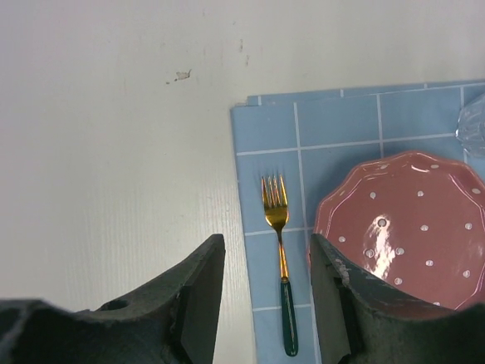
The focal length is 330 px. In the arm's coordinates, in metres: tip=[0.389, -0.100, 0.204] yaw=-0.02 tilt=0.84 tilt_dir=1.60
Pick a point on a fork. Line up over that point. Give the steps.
Fork: at (274, 197)
Where the gripper would land: (276, 211)
Gap right in the image ≈ -0.002 m
Gap up in the image ≈ 0.015 m
Image right, in the arm's axes = (cos(yaw), sin(yaw)) = (cos(-0.02), sin(-0.02)) = (1.000, -0.020)
Image up, in the arm's axes = (-sin(yaw), cos(yaw)) = (0.020, 1.000)
Move = gap right × image right + gap up × image up = -0.002 × (1.000, -0.020) + 0.015 × (0.020, 1.000) = (-0.002, 0.015) m
Goal = tip + move = (0.389, -0.100) + (-0.002, 0.015) = (0.387, -0.085) m
Length of the move = √((-0.002)² + 0.015²) = 0.015 m
Already lined up (within 0.02 m)? 0.015 < 0.02, so yes
